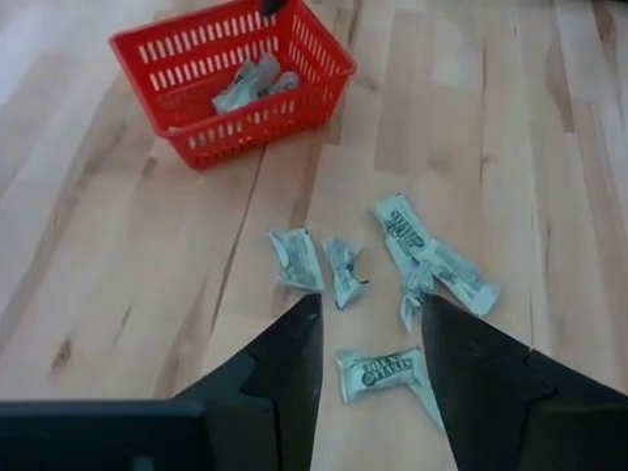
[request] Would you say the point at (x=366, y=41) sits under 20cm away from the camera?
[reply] No
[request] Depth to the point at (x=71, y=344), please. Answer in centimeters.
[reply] Around 26.4cm
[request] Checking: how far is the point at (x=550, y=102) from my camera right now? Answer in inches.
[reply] Around 15.0in
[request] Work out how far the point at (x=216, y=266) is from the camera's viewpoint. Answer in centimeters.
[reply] Around 29.2cm
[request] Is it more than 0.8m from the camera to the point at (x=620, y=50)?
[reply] No
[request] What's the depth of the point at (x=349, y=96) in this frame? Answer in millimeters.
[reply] Around 374mm
